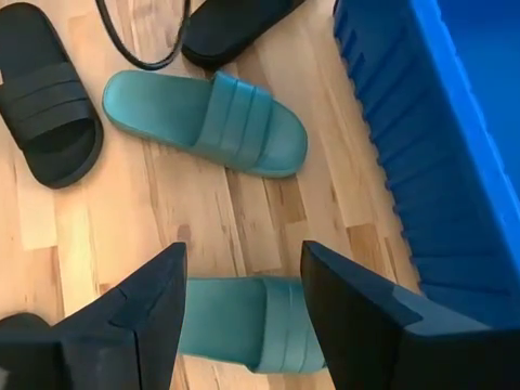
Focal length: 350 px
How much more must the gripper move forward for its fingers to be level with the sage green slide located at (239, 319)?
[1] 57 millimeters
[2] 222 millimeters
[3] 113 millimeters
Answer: 2
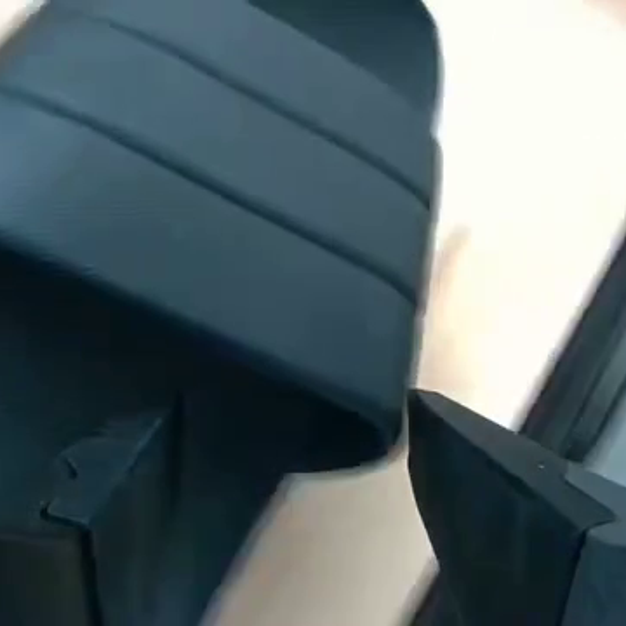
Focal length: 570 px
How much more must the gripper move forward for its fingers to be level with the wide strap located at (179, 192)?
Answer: 5 millimeters
